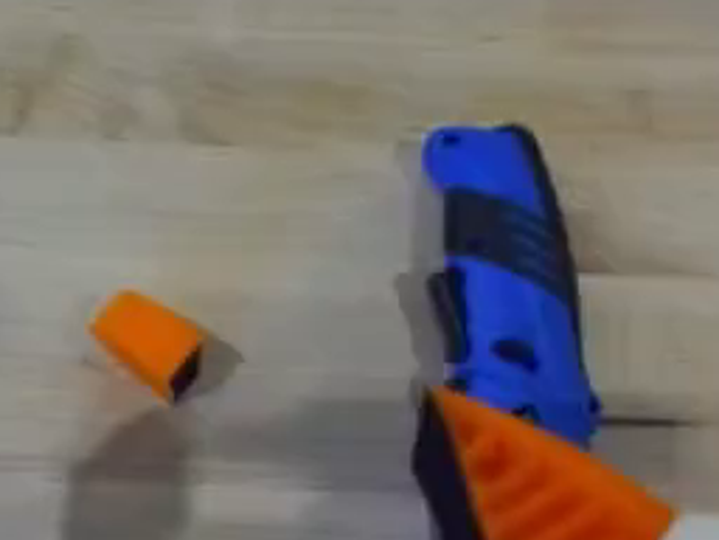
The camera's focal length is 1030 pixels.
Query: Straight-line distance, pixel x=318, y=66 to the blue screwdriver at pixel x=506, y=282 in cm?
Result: 12
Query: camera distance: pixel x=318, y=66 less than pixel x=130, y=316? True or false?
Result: False
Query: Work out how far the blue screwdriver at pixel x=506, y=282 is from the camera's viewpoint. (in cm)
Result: 39
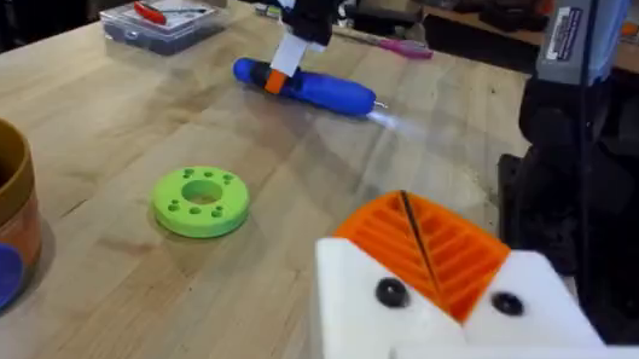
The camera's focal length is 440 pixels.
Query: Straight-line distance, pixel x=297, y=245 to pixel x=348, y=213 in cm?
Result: 8
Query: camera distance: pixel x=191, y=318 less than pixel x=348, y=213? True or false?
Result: True
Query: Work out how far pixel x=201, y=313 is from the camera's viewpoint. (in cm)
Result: 32
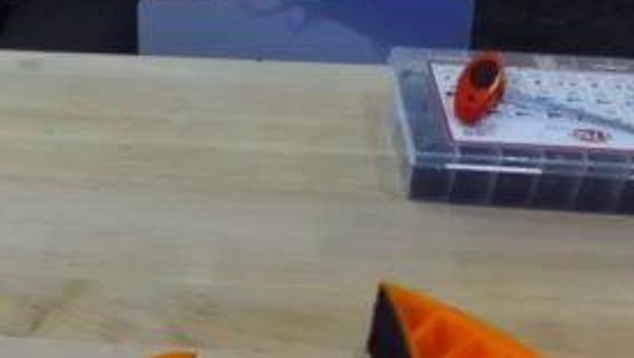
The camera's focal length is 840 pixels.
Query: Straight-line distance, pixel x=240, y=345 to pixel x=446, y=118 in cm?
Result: 21
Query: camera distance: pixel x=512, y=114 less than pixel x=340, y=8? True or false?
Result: True
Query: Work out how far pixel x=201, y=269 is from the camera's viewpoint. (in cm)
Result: 44
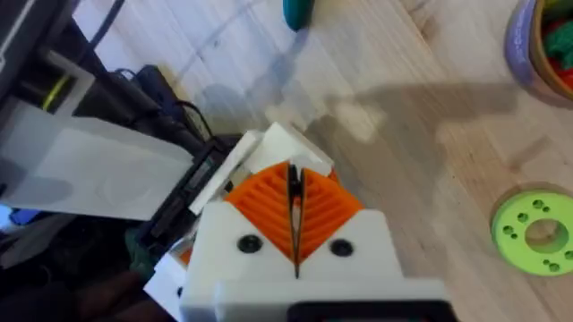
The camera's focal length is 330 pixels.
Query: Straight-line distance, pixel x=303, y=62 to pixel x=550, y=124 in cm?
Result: 27
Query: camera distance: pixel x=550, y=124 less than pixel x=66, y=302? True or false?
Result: True
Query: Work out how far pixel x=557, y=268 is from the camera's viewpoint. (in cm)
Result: 34
